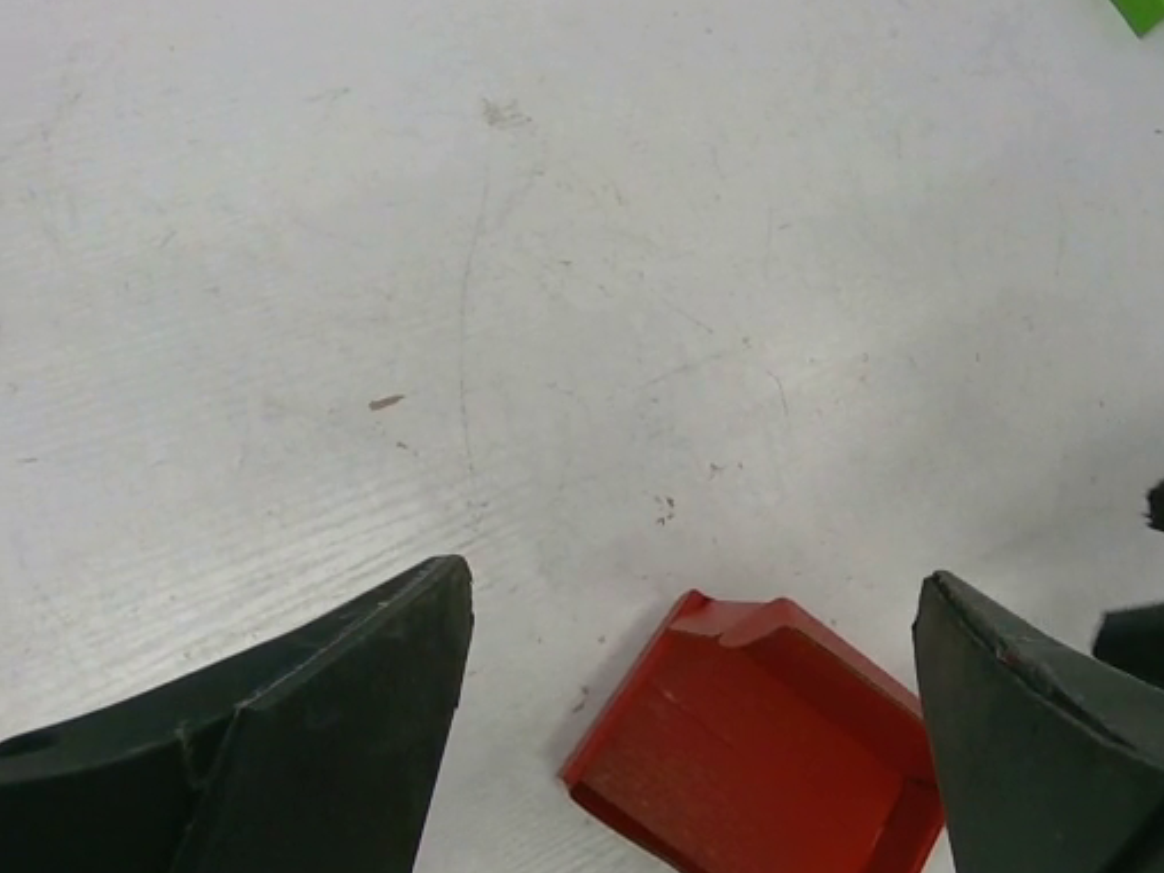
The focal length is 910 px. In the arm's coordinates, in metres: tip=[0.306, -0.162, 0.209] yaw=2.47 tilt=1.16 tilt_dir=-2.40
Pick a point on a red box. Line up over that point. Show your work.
Red box: pixel (757, 752)
Spot straight below the gripper: (531, 650)
Gap right in the image ≈ 0.088 m
Gap up in the image ≈ -0.036 m
Image right, in the arm's axes = (cos(yaw), sin(yaw)) = (cos(2.47), sin(2.47)) = (-0.783, 0.622)
Image up, in the arm's axes = (-sin(yaw), cos(yaw)) = (-0.622, -0.783)
Move = gap right × image right + gap up × image up = 0.088 × (-0.783, 0.622) + (-0.036) × (-0.622, -0.783) = (-0.047, 0.083) m
Goal = tip + move = (0.306, -0.162) + (-0.047, 0.083) = (0.259, -0.079) m
Length of the move = √((-0.047)² + 0.083²) = 0.095 m
Lined up before the move (within 0.02 m)? 0.095 ≥ 0.02, so no
